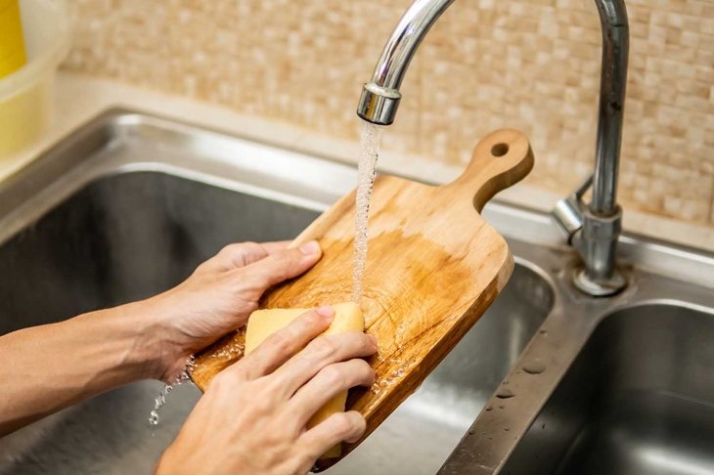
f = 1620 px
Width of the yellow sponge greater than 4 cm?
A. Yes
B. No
A
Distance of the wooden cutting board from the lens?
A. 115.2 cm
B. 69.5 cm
A
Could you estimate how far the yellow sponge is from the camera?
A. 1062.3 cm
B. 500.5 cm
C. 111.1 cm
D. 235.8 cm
C
